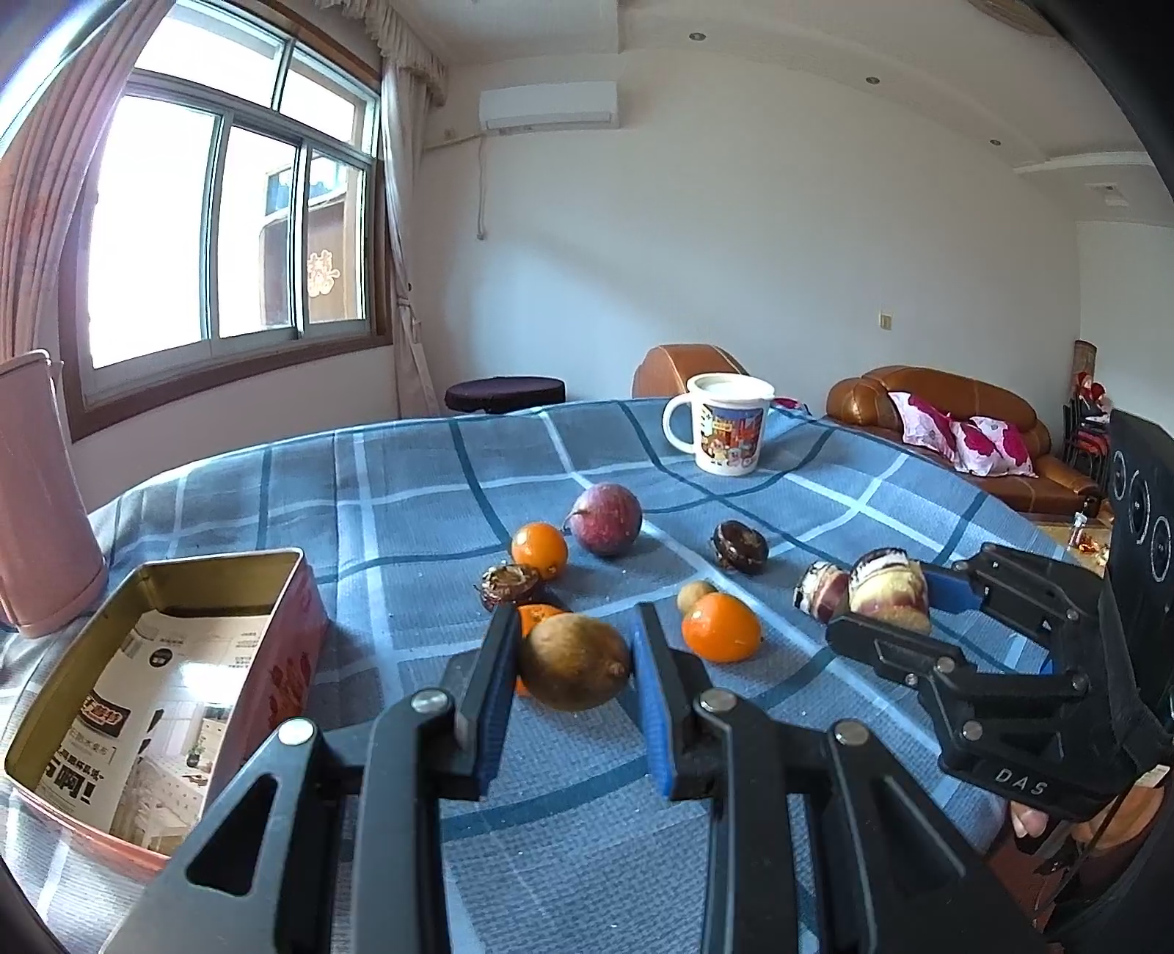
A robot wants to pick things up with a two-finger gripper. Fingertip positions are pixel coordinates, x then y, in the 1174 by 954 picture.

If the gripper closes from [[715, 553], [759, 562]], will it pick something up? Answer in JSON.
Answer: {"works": false, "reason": "too_narrow"}

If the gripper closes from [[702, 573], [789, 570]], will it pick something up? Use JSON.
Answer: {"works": false, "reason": "slips"}

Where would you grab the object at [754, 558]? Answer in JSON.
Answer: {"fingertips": [[693, 549], [780, 565]]}

